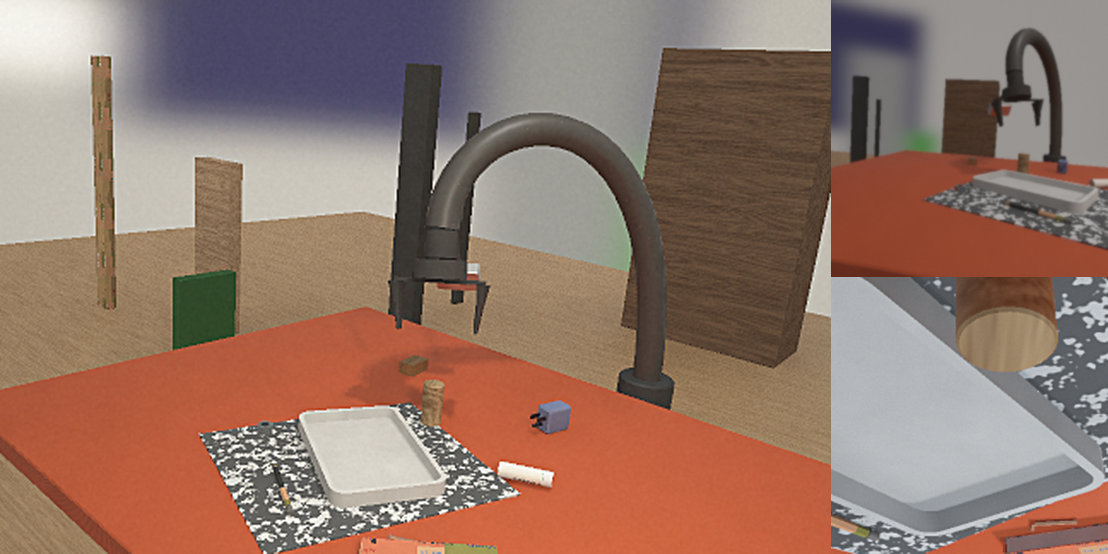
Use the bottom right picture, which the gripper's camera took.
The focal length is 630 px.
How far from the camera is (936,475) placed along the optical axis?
37.3 centimetres

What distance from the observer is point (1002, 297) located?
0.17 m

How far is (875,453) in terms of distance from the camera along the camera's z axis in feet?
1.14

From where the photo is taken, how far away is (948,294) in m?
0.25

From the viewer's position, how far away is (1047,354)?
182mm

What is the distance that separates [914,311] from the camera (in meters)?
0.23

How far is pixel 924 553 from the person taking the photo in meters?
0.49

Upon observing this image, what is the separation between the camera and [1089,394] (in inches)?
12.02
